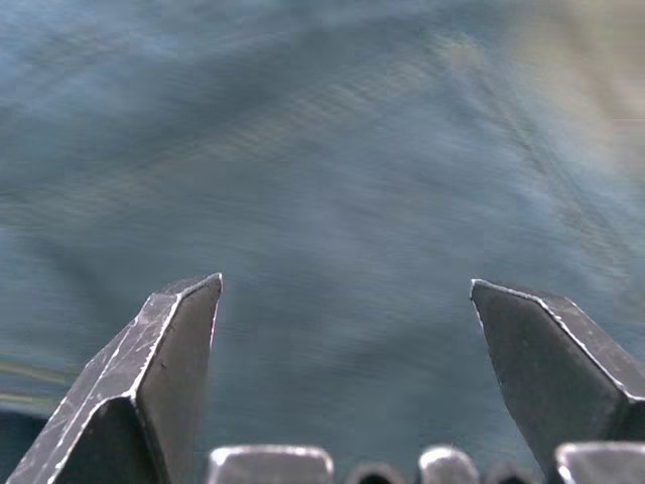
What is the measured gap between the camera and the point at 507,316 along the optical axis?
90 millimetres

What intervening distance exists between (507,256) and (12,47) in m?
0.195

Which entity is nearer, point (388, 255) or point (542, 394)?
point (542, 394)

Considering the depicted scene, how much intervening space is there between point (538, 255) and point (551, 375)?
82mm

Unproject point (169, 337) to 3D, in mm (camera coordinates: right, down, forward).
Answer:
(-28, 17, 70)

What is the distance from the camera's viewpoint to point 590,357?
65 mm

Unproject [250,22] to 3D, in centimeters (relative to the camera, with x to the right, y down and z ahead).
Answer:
(-2.8, -8.1, 14.4)

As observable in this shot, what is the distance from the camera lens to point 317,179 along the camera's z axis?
14.8 centimetres

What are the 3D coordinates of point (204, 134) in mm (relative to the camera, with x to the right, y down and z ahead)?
(-46, -40, 147)

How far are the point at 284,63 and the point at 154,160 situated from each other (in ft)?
0.199

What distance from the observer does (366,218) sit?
0.481 feet

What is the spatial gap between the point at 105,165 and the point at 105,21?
0.054 meters

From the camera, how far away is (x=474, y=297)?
0.353 feet

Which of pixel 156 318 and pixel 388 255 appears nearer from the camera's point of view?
pixel 156 318

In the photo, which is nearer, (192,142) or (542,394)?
(542,394)

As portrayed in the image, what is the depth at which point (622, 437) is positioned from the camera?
0.060 metres

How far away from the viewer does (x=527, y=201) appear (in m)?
0.148

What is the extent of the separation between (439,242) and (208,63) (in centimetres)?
10.8

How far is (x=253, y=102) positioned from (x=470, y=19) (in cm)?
8.6

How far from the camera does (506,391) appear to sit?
89mm

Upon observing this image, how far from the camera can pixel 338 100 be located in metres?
0.151
